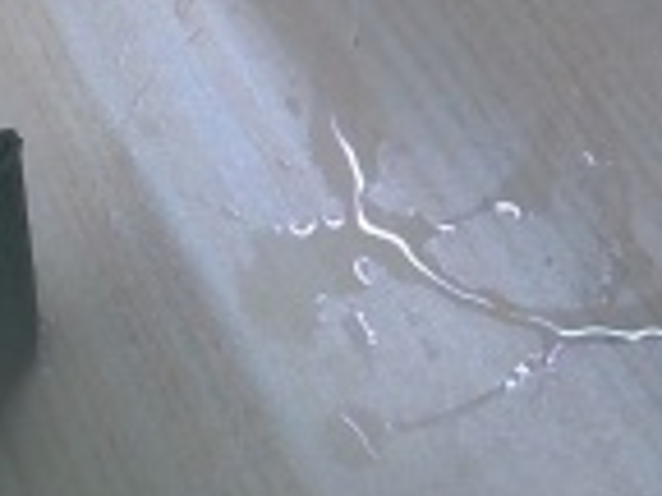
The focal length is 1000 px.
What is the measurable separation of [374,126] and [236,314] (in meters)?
0.027

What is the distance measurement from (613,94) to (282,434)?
0.176ft

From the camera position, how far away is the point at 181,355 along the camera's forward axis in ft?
0.341

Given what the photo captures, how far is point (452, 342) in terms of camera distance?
0.341ft

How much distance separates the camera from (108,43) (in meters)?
0.118

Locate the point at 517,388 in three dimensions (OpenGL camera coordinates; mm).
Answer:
(19, -14, -102)

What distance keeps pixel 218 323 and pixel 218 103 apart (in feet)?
0.086

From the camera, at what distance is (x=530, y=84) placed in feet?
0.377

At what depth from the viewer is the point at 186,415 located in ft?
0.334

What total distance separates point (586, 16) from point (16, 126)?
6.9cm

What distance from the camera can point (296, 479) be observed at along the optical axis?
3.91 inches

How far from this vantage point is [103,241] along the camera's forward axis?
0.357 ft

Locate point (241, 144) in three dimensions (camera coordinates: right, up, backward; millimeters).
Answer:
(-10, 12, -113)

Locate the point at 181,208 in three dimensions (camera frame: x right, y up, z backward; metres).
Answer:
(-0.016, 0.004, -0.110)

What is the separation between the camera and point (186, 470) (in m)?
0.100

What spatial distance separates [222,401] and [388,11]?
5.0cm

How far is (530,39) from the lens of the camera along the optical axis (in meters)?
0.117

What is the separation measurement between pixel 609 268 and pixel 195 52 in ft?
0.175
